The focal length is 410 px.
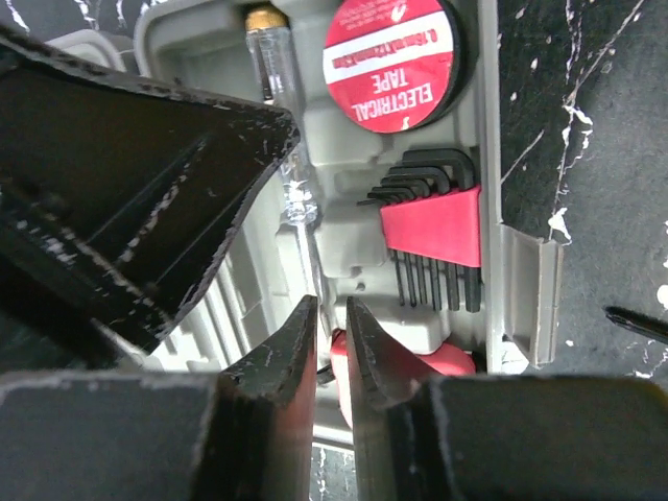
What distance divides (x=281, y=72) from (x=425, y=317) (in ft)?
0.342

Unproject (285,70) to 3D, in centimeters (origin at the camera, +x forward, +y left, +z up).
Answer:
(13.7, 1.8, 6.2)

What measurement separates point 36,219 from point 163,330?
39mm

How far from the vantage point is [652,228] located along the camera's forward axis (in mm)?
131

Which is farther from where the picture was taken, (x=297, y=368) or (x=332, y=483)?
(x=332, y=483)

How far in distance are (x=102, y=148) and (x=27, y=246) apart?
0.092 ft

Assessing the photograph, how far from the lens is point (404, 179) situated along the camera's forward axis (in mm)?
140

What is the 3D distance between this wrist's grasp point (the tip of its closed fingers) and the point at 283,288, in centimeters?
5.0

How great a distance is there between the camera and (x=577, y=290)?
0.490ft

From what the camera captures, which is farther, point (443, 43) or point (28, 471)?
point (443, 43)

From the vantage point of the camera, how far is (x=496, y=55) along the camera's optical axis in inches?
4.30

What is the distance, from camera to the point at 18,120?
0.250ft

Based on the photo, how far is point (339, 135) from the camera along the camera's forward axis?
14.0cm

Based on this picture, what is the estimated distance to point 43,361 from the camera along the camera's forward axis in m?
0.076

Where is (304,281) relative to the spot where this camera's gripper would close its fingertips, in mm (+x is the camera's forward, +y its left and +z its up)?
(26, 13, 8)

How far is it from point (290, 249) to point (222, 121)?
0.069 m

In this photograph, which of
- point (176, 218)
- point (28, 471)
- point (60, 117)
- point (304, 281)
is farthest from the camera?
point (304, 281)

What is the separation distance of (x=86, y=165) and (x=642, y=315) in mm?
178

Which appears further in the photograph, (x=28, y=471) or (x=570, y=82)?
(x=570, y=82)

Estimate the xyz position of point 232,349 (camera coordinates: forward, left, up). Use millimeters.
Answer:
(206, 53, -48)

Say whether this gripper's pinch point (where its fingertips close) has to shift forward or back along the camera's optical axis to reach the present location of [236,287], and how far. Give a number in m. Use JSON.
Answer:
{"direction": "forward", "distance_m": 0.037}

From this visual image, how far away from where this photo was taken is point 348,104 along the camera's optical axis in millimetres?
130

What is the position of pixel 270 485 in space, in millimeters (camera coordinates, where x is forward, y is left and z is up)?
(61, 10, -35)

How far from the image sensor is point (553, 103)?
0.127 m

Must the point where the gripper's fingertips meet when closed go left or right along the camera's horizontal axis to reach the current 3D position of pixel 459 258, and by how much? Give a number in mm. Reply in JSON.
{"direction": "right", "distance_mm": 44}

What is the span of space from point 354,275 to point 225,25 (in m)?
0.099

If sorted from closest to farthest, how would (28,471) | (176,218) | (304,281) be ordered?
1. (28,471)
2. (176,218)
3. (304,281)
